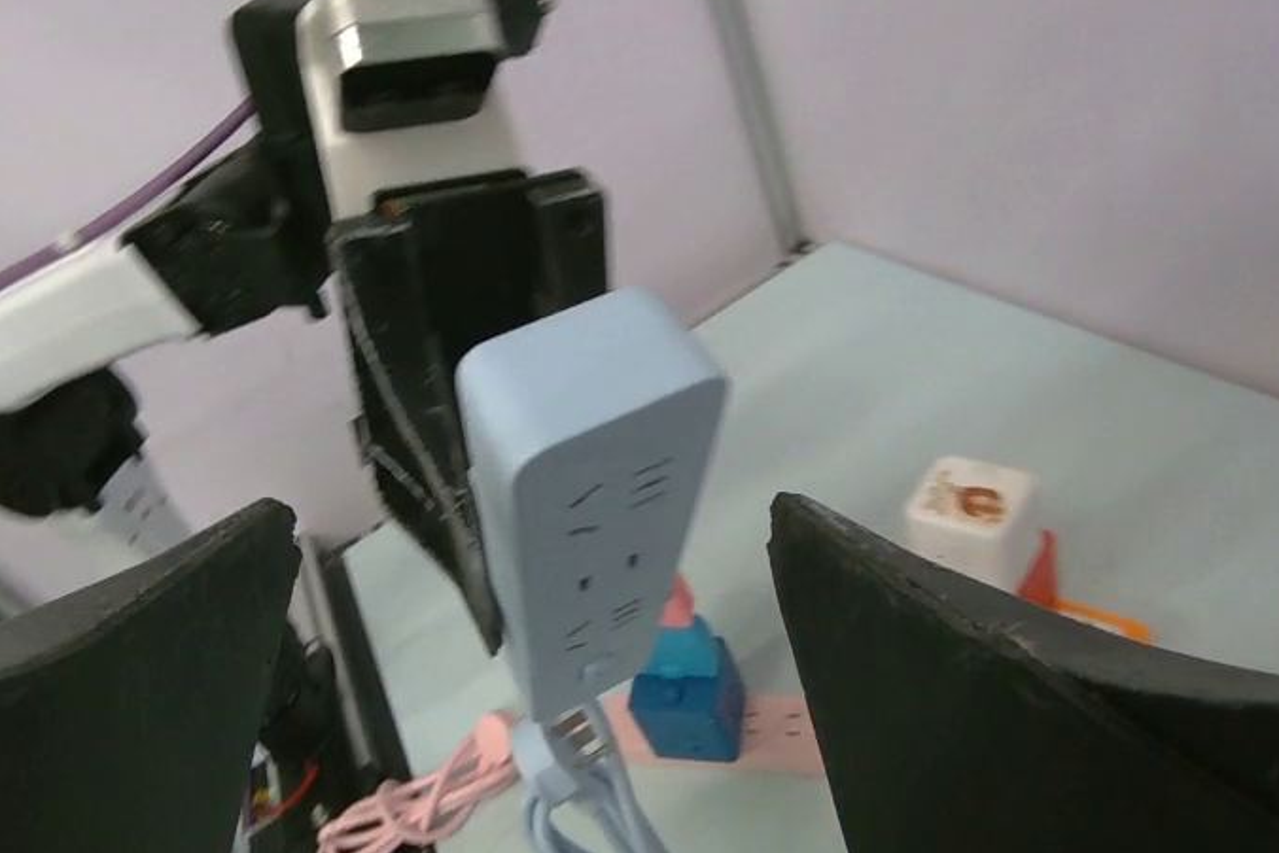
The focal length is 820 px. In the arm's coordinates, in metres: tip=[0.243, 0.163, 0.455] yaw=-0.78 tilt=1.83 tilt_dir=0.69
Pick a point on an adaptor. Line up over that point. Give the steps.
Adaptor: at (591, 392)
Where the gripper would land: (531, 503)
Gap right in the image ≈ 0.018 m
Gap up in the image ≈ 0.003 m
Image right, in the arm's axes = (cos(yaw), sin(yaw)) = (cos(-0.78), sin(-0.78)) = (0.711, -0.703)
Image up, in the arm's axes = (-sin(yaw), cos(yaw)) = (0.703, 0.711)
Move = gap right × image right + gap up × image up = 0.018 × (0.711, -0.703) + 0.003 × (0.703, 0.711) = (0.015, -0.011) m
New position = tip + move = (0.243, 0.163) + (0.015, -0.011) = (0.258, 0.152) m
Length of the move = √(0.015² + (-0.011)²) = 0.019 m
Already lined up (within 0.02 m)? 0.019 < 0.02, so yes
